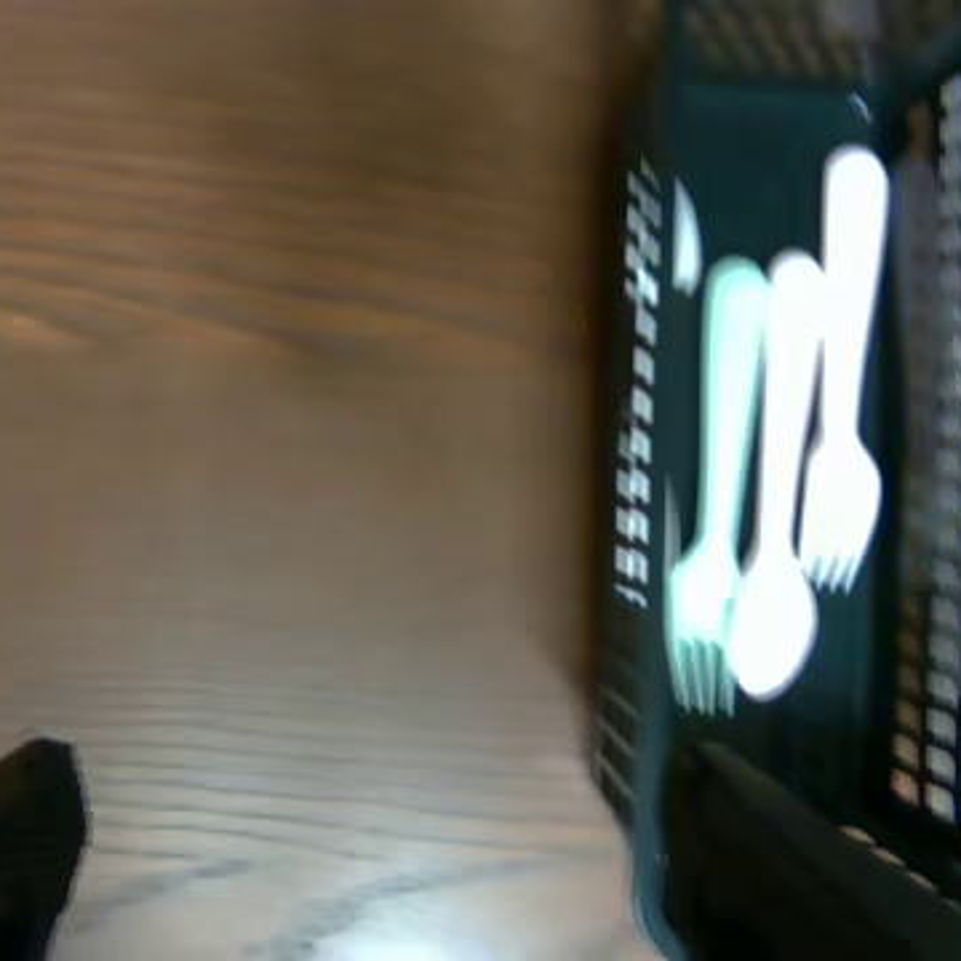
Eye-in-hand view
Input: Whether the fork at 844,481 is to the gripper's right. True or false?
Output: True
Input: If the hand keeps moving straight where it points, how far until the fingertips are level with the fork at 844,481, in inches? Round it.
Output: Approx. 8 inches
